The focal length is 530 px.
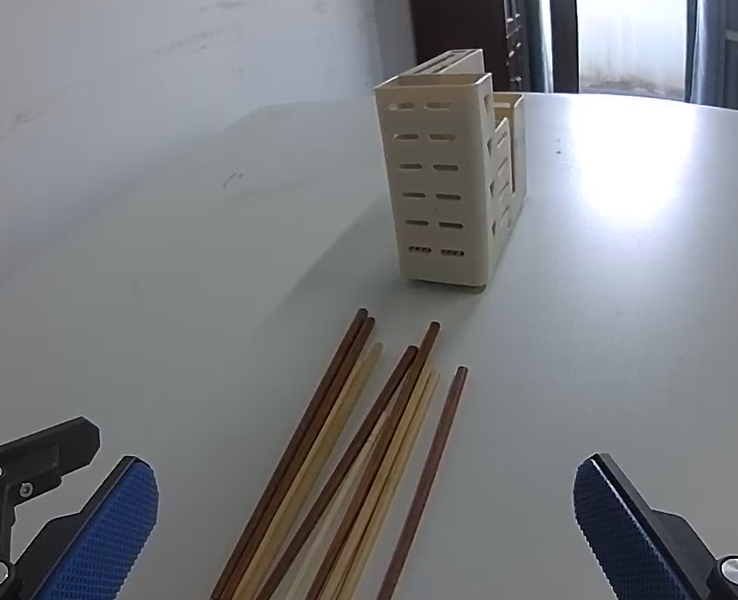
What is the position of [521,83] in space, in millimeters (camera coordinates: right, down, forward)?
(800, -1151, 2536)

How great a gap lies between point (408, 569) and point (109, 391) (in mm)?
263

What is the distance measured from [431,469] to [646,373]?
15.6 cm

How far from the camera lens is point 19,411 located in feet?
1.151

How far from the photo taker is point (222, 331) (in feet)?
1.342

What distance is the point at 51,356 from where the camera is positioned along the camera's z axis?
1.351 ft

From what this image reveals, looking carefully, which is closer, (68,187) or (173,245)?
(173,245)

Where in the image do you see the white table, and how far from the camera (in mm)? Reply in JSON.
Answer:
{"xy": [674, 320], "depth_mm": 341}

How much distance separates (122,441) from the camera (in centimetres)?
31.5

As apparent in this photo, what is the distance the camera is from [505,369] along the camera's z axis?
12.85 inches

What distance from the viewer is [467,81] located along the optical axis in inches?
13.65

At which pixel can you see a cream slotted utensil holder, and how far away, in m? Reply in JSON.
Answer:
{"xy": [447, 176], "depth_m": 0.360}

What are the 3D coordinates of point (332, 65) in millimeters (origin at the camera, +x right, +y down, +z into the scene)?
(-116, -741, 1544)

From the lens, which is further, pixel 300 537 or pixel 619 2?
pixel 619 2

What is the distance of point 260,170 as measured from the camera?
0.745m

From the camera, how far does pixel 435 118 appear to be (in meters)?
0.340

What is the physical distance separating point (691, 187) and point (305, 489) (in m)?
0.544

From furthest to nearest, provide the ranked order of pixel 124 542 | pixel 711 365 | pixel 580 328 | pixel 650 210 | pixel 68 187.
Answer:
pixel 68 187 > pixel 650 210 > pixel 580 328 > pixel 711 365 > pixel 124 542

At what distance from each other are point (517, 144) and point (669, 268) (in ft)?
0.594
